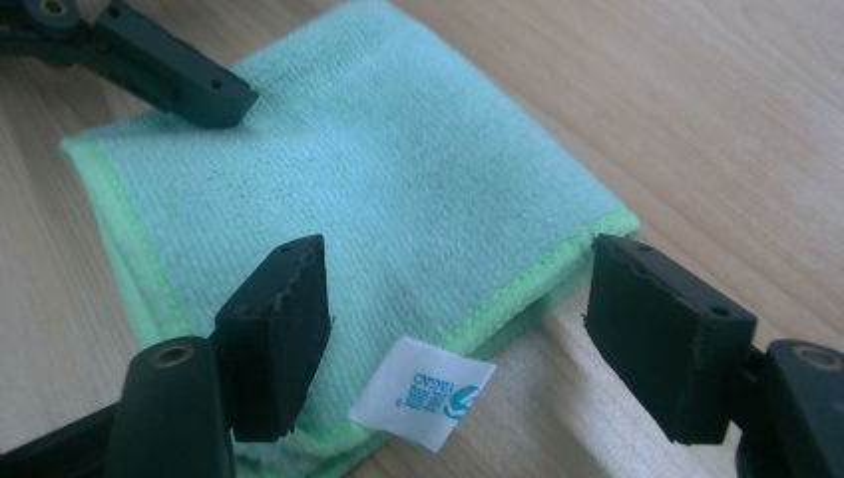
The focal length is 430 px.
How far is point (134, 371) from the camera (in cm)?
6.0
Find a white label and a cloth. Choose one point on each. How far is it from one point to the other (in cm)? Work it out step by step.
White label: pixel (421, 393), depth ≈ 10.8 cm
Cloth: pixel (379, 190), depth ≈ 11.6 cm
Gap in the image plane ≈ 5.3 cm
Depth gap = 11.6 − 10.8 = 0.8 cm
Total distance = √(gap in the image plane² + depth gap²) = √(5.3² + 0.8²) = 5.4 cm
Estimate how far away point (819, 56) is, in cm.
16.6
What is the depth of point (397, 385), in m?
0.109
